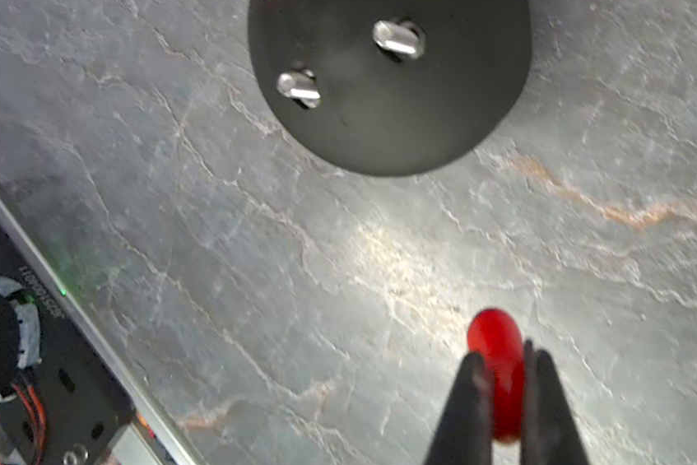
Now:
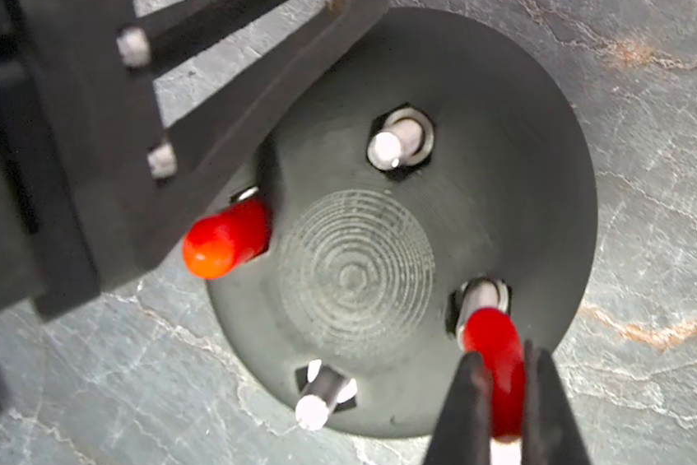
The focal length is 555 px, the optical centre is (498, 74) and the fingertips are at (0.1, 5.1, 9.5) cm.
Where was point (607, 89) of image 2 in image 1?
[586, 7]
